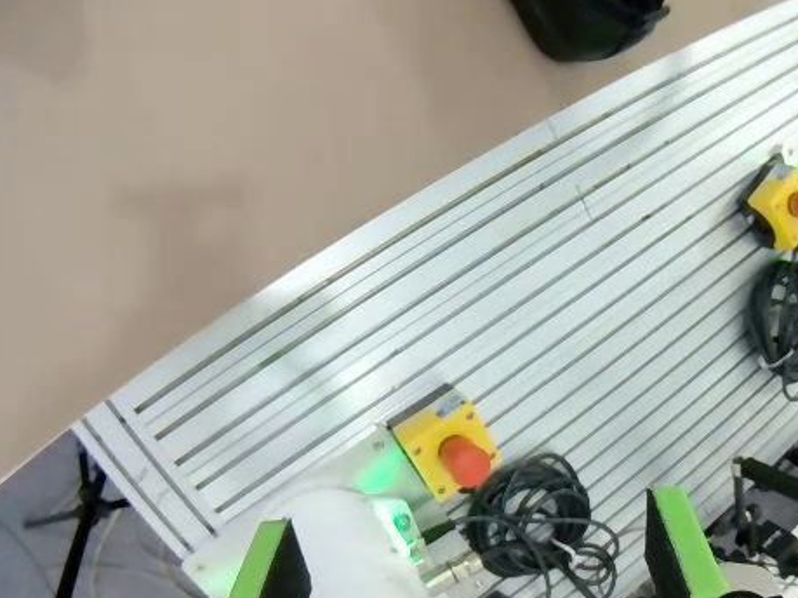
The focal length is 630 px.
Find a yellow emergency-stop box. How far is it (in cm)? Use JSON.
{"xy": [440, 418], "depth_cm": 56.1}
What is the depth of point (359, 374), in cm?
57.8
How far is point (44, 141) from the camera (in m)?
0.312
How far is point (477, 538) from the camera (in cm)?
63.7
